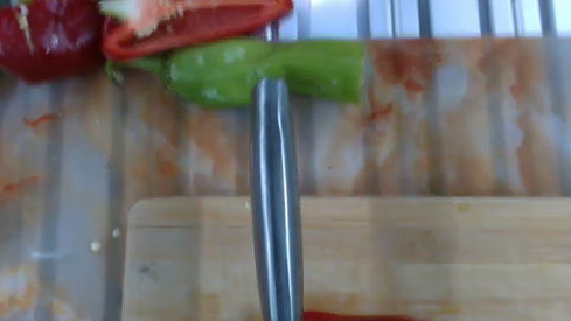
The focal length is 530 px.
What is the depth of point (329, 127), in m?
0.338
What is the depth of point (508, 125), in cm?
33.6
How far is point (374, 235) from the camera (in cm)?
30.9
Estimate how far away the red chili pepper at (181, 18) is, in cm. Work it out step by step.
Actual size ≈ 10.0 cm
Edges: (122, 18), (278, 18)
Apparent size = 278 - 122 = 156 px
Depth = focal length × actual size / apparent size = 530 × 10.0 / 156 = 34.0 cm
